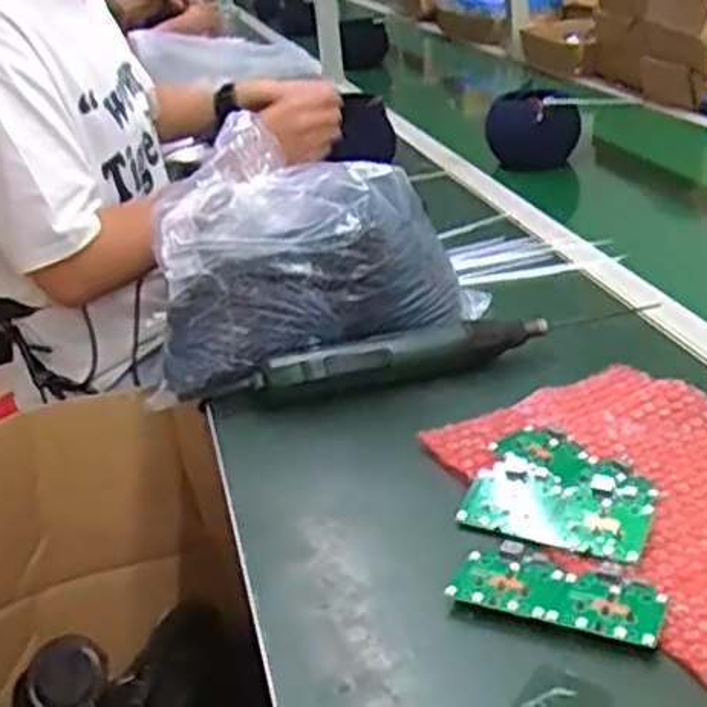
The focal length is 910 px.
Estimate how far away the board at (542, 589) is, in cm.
51.2
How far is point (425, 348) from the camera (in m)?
0.739
